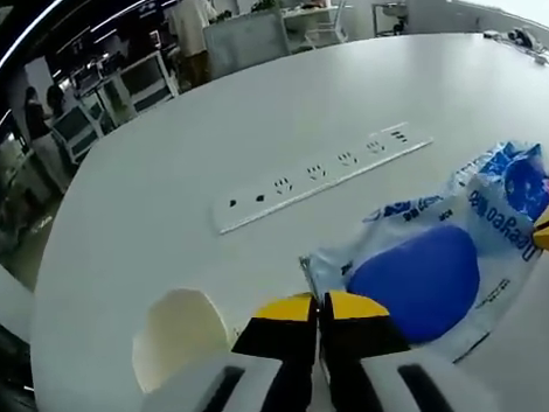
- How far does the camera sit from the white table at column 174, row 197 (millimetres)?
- Roughly 329 millimetres.
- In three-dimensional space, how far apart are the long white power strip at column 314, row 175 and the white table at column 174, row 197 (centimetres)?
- 19.6 centimetres
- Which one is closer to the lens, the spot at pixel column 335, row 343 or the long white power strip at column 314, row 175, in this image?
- The spot at pixel column 335, row 343 is closer.
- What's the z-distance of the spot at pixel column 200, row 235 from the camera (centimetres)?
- About 26.9 centimetres from the camera.
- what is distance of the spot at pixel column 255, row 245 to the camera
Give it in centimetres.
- The spot at pixel column 255, row 245 sits about 23.9 centimetres away.
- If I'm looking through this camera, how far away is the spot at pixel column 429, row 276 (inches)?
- Close to 5.4 inches.
